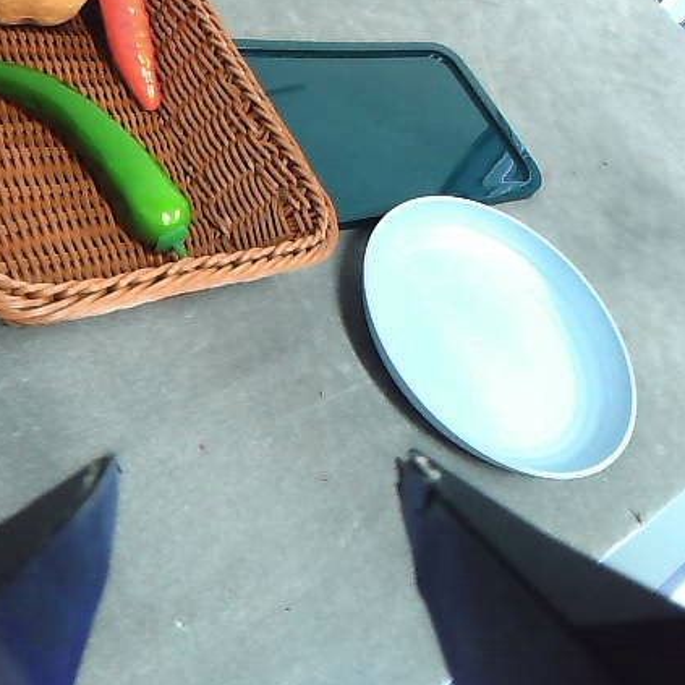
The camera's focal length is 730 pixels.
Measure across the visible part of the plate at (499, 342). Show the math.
True size ≈ 19.0 cm
Edge pixels: (380, 221), (616, 457)
Apparent size = √((616 - 380)² + (457 - 221)²) = 334 px
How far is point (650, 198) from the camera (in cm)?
65.3
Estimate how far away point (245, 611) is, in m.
0.319
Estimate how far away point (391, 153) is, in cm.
52.9
